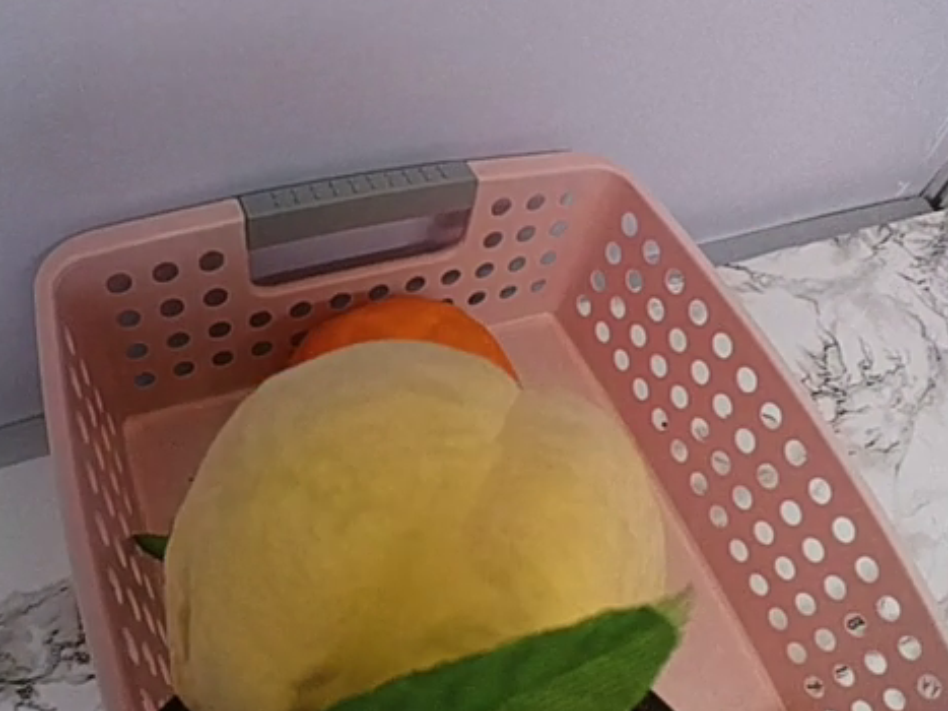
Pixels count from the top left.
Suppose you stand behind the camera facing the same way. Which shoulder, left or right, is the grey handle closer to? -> left
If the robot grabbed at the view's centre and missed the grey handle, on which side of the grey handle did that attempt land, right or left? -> right
